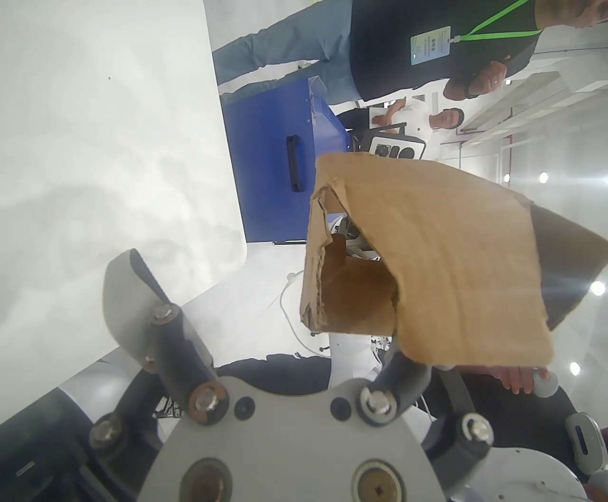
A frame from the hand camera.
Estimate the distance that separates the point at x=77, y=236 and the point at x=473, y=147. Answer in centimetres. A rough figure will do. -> ~799 centimetres
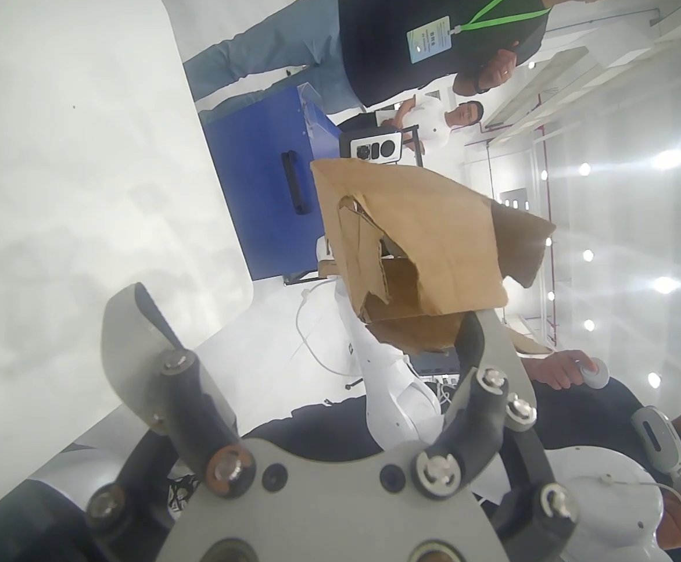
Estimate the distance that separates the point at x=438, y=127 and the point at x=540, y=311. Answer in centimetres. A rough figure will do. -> ~605 centimetres
